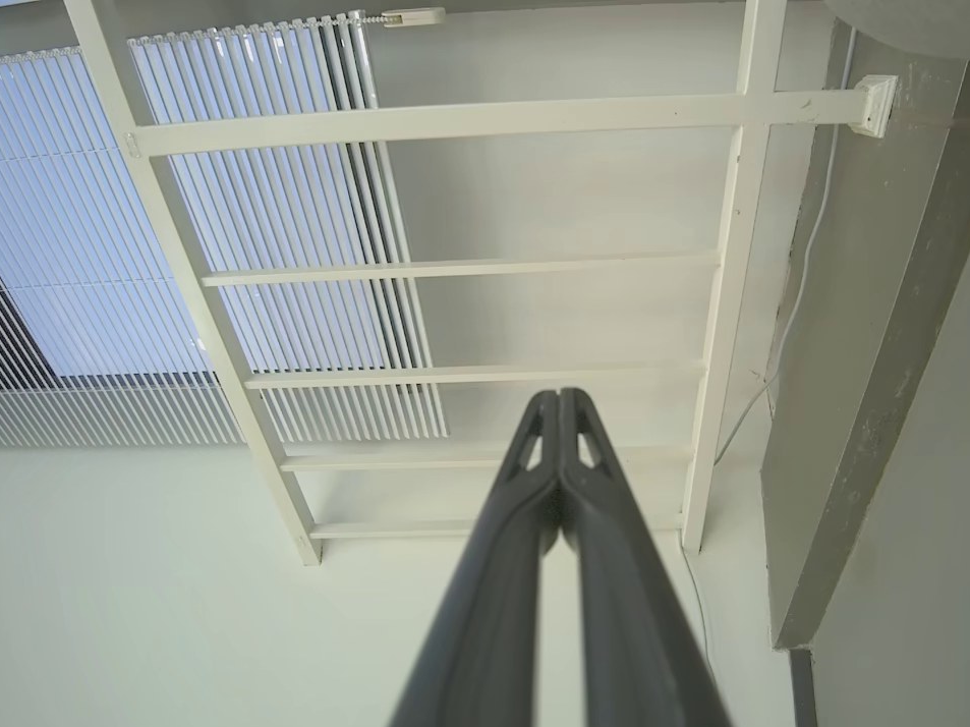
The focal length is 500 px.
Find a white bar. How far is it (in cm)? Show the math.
Location: (437, 375)
Edges: (245, 381), (701, 368)
Size in pixels = √((701 - 245)² + (381 - 368)²) = 456 px
True size ≈ 84.0 cm
Distance = focal length × true size / size in pixels = 500 × 84.0 / 456 = 92.1 cm
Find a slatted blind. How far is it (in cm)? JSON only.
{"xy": [48, 357], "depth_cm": 119.6}
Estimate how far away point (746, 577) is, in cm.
106.5
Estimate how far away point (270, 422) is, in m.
1.010
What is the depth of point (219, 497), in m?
1.241
